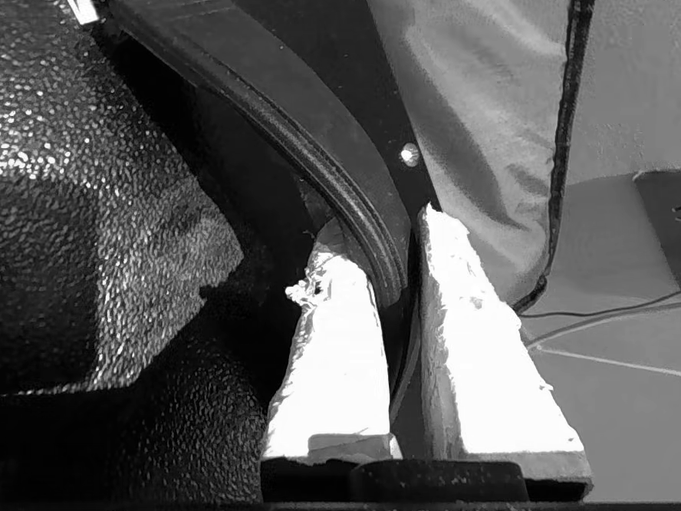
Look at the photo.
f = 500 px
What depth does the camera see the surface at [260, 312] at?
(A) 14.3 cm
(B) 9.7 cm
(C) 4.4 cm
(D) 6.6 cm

(A)

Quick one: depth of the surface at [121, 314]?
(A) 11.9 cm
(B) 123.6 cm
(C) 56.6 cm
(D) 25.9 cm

(A)

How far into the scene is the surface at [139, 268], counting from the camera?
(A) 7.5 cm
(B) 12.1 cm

(B)

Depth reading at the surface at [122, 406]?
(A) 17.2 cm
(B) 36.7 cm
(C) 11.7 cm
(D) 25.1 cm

(C)

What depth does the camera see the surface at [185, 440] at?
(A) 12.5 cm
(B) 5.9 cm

(A)

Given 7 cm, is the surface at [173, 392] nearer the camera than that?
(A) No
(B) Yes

(A)

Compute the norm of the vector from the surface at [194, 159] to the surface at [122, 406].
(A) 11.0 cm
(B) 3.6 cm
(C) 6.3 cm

(C)

